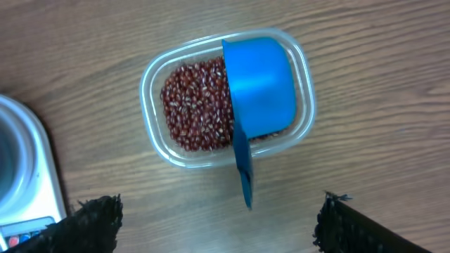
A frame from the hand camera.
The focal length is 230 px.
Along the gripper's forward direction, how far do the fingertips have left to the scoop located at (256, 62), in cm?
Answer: 10.2 centimeters
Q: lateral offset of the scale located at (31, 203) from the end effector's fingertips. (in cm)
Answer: 23.0 centimeters left
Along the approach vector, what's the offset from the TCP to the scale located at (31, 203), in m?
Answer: 0.134 meters
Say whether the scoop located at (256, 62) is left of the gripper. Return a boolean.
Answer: false
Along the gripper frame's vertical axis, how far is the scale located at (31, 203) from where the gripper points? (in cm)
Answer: 12.7 centimeters down
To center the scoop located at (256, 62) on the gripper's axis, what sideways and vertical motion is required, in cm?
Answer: 2.5 centimeters right / 4.4 centimeters up
